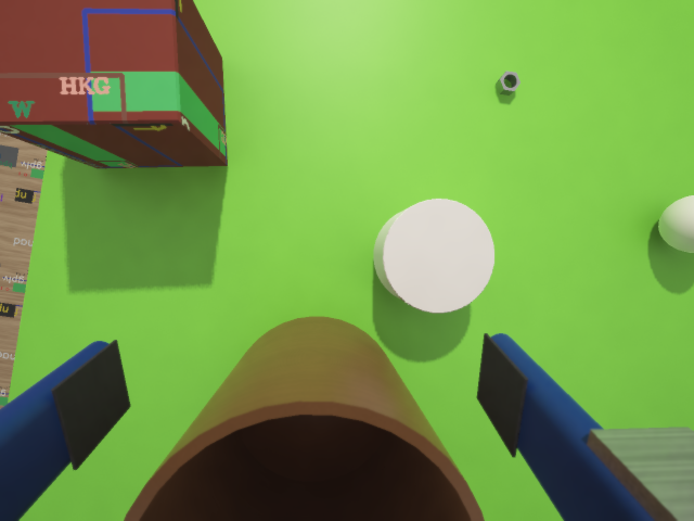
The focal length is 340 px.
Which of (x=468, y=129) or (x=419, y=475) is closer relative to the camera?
(x=419, y=475)

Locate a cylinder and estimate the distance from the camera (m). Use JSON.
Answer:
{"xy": [435, 255], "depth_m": 0.150}

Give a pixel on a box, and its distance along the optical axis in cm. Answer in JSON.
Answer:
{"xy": [113, 81], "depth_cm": 11.0}

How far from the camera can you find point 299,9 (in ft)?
0.56

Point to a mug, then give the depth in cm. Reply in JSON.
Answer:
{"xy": [309, 447], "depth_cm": 17.2}

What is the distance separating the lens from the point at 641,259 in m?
0.19

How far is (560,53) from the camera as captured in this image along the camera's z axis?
0.594ft

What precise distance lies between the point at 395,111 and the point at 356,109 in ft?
0.07

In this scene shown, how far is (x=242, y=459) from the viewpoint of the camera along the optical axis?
16.0cm

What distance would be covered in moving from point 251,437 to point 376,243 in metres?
0.12

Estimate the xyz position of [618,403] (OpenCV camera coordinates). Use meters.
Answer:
(0.151, 0.079, 0.188)

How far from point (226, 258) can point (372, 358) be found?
92 millimetres

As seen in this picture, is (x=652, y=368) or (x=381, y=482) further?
(x=652, y=368)

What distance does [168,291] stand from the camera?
0.555ft

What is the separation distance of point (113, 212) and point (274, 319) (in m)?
0.10

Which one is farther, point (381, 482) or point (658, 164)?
point (658, 164)

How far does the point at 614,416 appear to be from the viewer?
0.19 meters

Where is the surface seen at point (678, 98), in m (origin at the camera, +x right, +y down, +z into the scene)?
(0.182, -0.089, 0.187)

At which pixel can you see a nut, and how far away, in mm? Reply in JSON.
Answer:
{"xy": [513, 81], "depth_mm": 177}

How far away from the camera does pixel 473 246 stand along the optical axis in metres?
0.15

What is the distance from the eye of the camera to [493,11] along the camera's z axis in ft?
0.58
